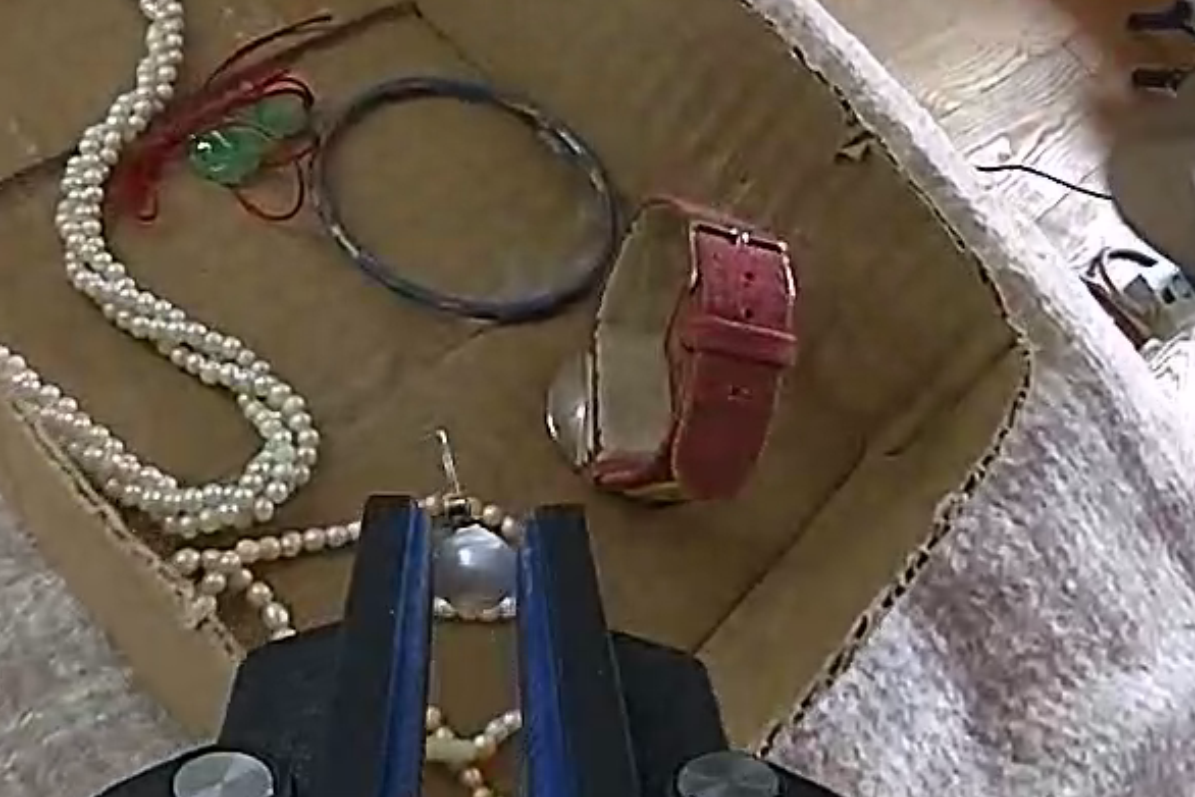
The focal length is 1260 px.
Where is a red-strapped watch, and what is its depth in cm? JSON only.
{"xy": [684, 349], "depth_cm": 21.4}
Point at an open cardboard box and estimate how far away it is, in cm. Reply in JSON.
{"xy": [773, 166], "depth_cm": 27.4}
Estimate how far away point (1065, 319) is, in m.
0.33
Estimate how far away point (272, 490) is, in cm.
21.8
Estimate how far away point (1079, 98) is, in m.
1.06
